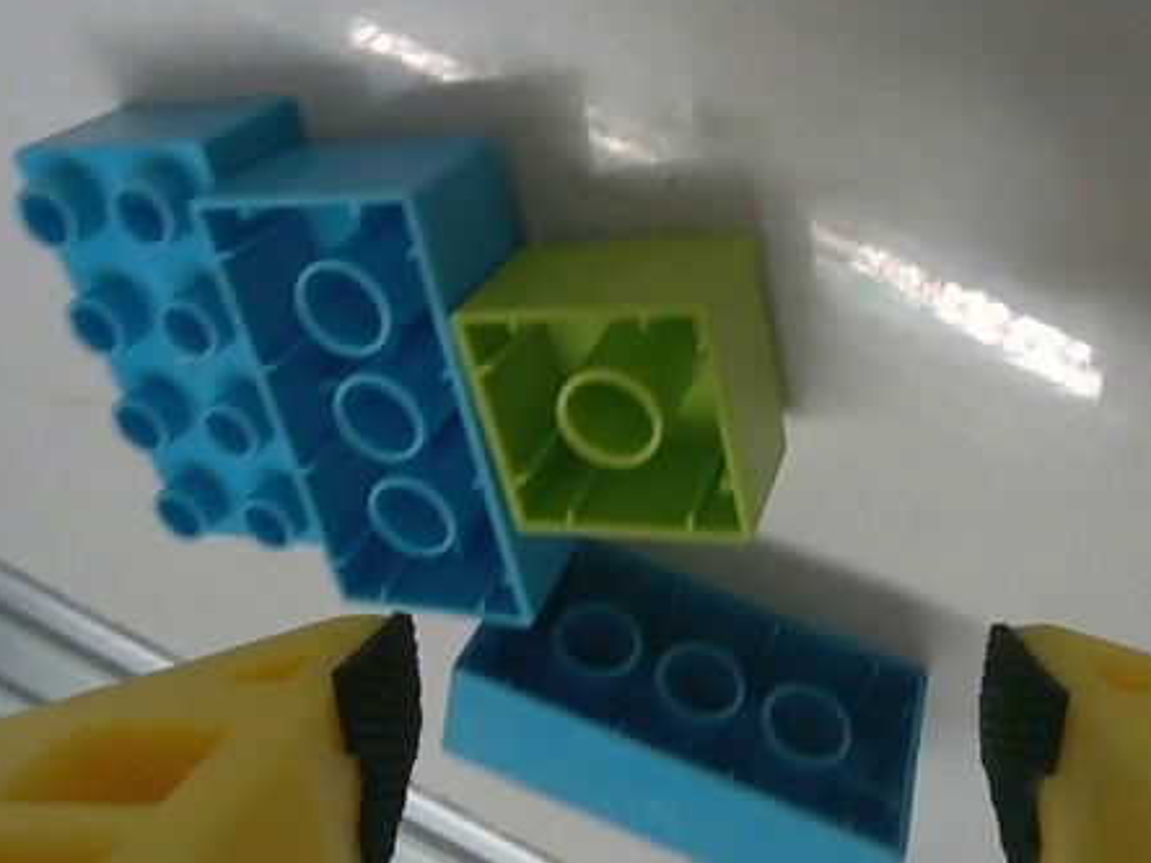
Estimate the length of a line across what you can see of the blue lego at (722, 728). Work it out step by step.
Actual span ~ 6.2 cm
Edges: (486, 627), (907, 808)
Apparent span = sqrt((907 - 486)**2 + (808 - 627)**2) = 458 px
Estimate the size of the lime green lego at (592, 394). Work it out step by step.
Actual span ~ 3.7 cm
Edges: (474, 402), (777, 384)
Apparent span = sqrt((777 - 474)**2 + (402 - 384)**2) = 304 px
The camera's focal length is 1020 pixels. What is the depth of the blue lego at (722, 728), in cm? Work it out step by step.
Depth = focal length * actual span / apparent span = 1020 * 6.2 / 458 = 13.8 cm
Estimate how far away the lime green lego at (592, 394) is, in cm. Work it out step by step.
Depth = focal length * actual span / apparent span = 1020 * 3.7 / 304 = 12.4 cm
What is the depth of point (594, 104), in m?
0.126
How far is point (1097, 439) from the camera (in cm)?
12.7
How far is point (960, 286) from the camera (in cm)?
12.3
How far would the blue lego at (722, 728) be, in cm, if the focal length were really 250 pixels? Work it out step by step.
Depth = focal length * actual span / apparent span = 250 * 6.2 / 458 = 3.4 cm
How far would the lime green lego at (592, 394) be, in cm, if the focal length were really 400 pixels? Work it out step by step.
Depth = focal length * actual span / apparent span = 400 * 3.7 / 304 = 4.9 cm
